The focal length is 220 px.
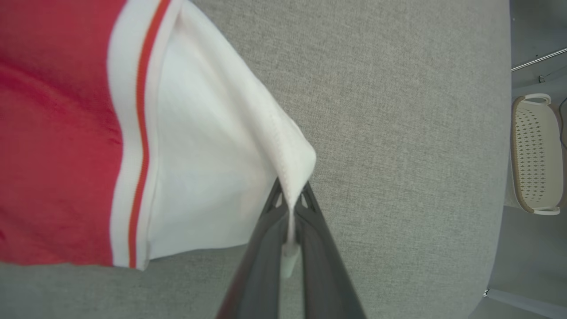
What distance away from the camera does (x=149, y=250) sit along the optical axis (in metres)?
0.111

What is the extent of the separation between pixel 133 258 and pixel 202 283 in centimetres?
3.8

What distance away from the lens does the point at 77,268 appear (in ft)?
0.339

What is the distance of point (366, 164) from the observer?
143mm

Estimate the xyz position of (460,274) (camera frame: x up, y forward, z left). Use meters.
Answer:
(-0.094, 0.170, -0.144)

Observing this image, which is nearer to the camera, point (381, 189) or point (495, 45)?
point (381, 189)

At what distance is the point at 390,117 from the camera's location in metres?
0.149

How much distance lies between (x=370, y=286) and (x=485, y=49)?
227 mm

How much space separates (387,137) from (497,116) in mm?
126

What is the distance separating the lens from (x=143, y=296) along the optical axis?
0.111m

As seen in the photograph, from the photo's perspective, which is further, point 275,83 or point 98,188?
point 275,83

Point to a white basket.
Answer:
(531, 155)

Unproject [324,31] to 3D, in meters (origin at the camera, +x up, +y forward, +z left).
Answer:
(0.081, 0.136, -0.026)

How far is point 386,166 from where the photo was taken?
14.7cm

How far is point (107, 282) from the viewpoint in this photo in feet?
0.350

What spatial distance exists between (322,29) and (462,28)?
0.454 ft

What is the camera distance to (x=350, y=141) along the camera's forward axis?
0.457 feet
